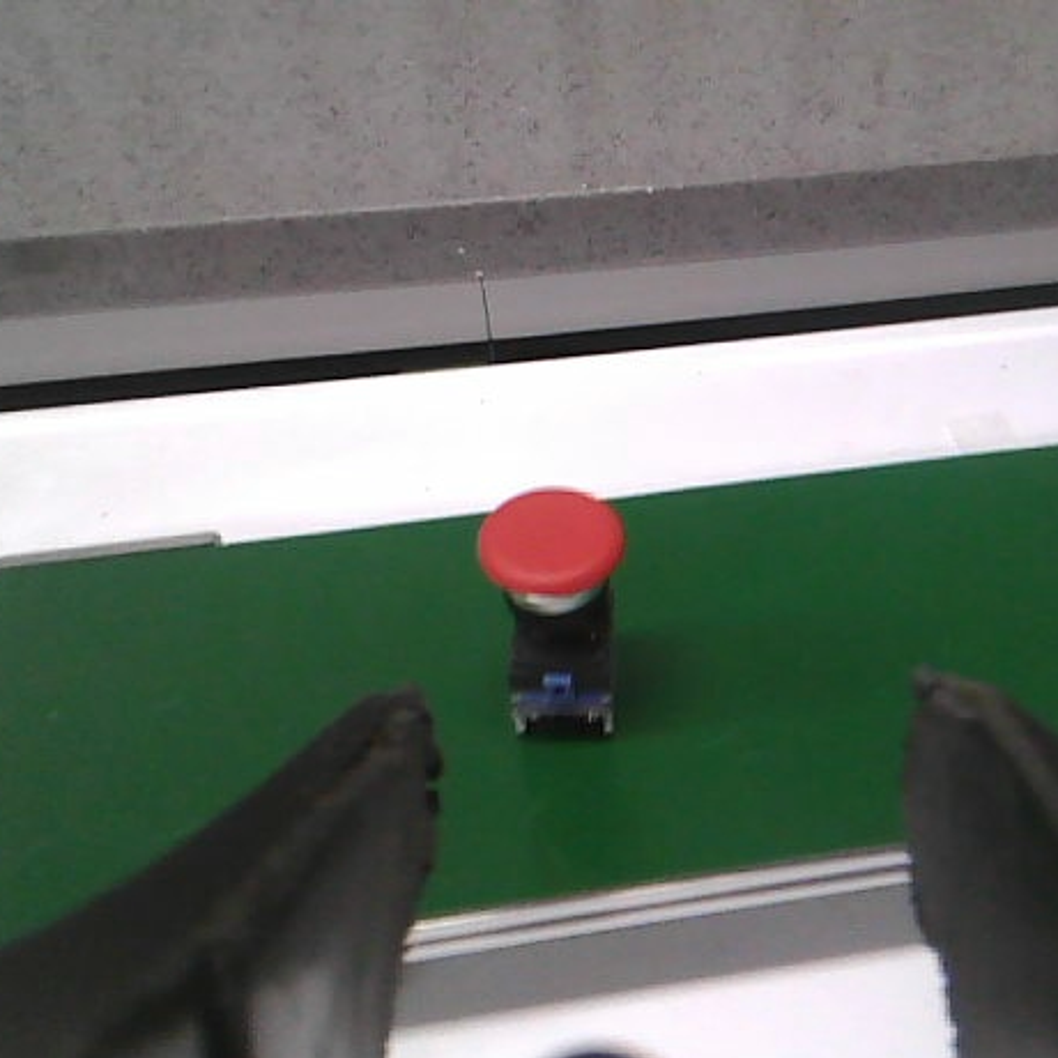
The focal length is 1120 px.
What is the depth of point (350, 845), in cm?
9.1
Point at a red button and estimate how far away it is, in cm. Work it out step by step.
Location: (550, 541)
Edges: (479, 542), (624, 542)
Size in pixels = 624 - 479 = 145 px
Actual size ≈ 3.8 cm
Distance = focal length * actual size / size in pixels = 1120 * 3.8 / 145 = 29.4 cm
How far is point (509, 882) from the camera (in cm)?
30.8
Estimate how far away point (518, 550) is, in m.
0.293
